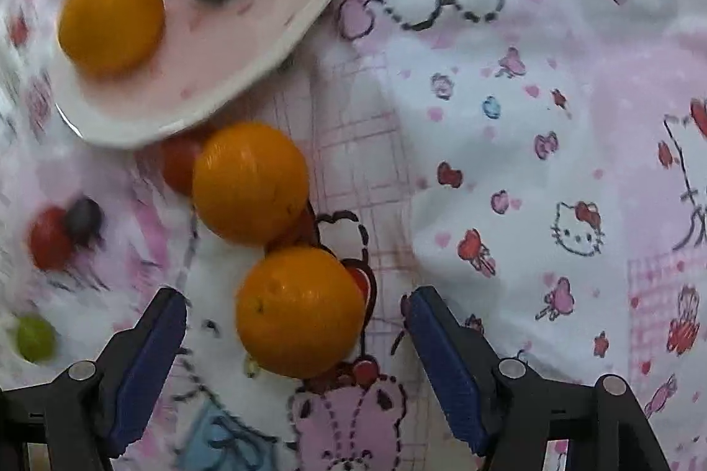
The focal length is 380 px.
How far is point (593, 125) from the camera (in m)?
0.098
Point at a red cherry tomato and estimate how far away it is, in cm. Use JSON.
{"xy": [51, 248], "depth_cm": 18.0}
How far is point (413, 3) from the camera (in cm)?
12.4
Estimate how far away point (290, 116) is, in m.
0.149
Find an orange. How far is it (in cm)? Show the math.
Pixel: (299, 304)
Endpoints: (260, 261), (335, 363)
Size in the image = √((335 - 260)² + (363 - 261)²) = 127 px
Actual size ≈ 4.1 cm
Depth = focal length × actual size / size in the image = 380 × 4.1 / 127 = 12.3 cm
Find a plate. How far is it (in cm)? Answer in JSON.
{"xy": [213, 52], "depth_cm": 17.4}
